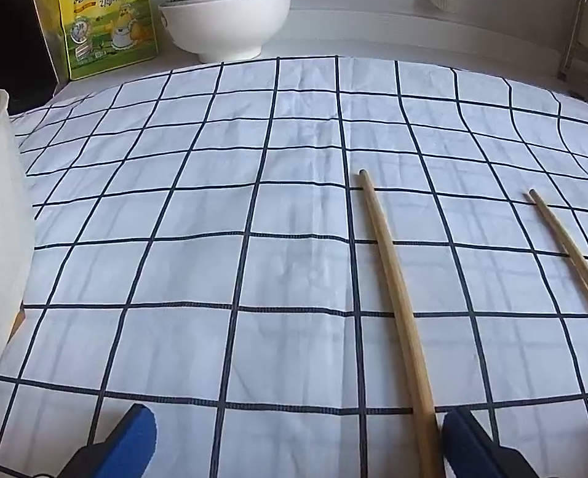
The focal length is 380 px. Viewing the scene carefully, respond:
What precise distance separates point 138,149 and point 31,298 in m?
0.125

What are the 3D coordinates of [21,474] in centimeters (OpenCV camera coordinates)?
(-10.2, 8.0, 9.0)

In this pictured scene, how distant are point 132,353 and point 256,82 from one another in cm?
22.7

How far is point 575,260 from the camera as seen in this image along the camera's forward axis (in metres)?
0.155

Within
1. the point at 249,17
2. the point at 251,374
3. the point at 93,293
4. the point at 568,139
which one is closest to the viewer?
the point at 251,374

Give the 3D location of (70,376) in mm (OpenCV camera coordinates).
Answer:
(-88, 50, 121)

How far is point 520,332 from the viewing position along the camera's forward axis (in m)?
0.129

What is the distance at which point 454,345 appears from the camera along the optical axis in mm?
126

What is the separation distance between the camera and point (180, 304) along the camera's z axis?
0.142 m

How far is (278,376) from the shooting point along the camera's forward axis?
12.0 centimetres

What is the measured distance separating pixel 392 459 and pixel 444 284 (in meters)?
0.076

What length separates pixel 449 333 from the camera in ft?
0.427

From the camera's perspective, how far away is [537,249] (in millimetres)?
162

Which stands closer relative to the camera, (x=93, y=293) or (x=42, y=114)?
(x=93, y=293)

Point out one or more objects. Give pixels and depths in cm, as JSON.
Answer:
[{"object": "checked cloth", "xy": [239, 237], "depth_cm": 16.7}, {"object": "yellow-green pouch", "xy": [110, 16], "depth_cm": 37.1}]

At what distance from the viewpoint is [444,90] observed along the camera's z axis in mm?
264

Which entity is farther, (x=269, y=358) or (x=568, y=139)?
(x=568, y=139)

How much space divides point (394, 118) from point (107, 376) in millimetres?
234
